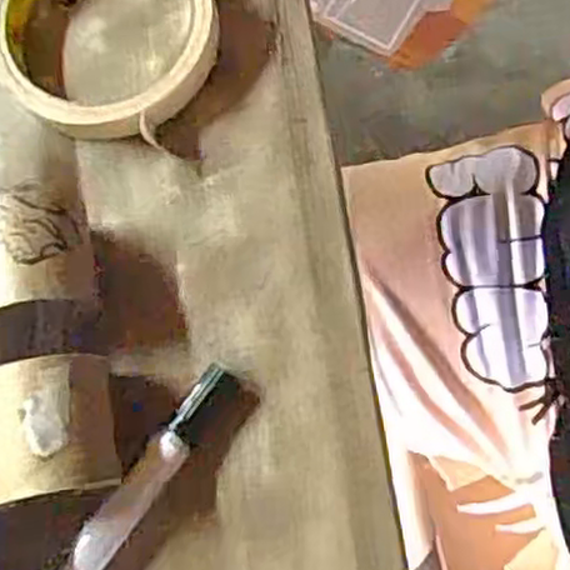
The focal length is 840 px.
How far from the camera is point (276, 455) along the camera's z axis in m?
0.31

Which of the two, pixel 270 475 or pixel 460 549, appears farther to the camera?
pixel 460 549

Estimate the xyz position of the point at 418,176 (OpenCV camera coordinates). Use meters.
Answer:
(0.086, -0.070, 0.538)

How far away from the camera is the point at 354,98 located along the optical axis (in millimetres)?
1145

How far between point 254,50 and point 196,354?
0.412 ft

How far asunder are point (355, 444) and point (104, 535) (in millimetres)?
93

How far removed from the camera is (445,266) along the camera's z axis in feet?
1.65

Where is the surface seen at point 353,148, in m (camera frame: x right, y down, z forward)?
(0.093, -0.186, 1.129)

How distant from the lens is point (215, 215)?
329 mm

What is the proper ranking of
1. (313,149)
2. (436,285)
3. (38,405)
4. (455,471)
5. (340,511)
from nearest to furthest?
(38,405), (340,511), (313,149), (436,285), (455,471)

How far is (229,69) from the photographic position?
336mm

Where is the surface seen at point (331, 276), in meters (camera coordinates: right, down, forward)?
(0.018, -0.003, 0.326)

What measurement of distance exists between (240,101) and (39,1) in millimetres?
99

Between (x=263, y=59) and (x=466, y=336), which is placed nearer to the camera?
(x=263, y=59)

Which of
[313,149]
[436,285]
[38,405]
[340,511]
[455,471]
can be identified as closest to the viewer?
[38,405]

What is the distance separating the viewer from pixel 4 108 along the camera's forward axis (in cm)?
34.8

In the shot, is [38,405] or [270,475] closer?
[38,405]

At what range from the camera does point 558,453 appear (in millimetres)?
474

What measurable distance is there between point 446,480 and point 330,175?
1.123 ft

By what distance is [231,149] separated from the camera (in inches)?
13.21

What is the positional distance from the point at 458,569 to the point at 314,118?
39.2 cm

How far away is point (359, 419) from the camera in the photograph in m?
0.32

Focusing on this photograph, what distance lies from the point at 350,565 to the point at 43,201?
0.17m
